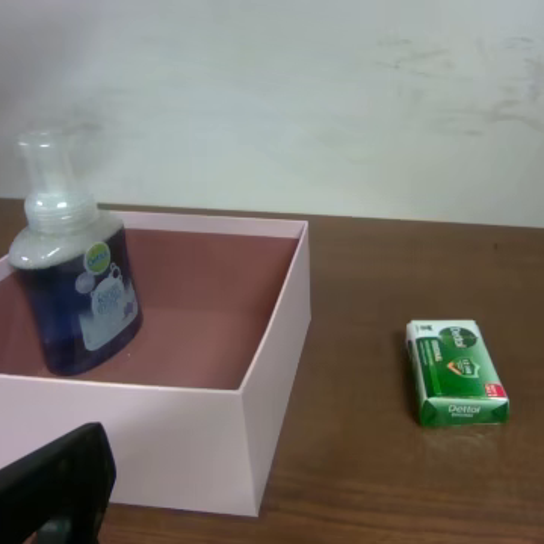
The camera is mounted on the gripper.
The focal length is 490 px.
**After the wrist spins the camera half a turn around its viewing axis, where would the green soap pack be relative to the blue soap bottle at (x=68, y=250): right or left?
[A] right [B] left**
[B] left

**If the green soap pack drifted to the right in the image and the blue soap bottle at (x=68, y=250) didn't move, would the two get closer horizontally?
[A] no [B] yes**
[A] no

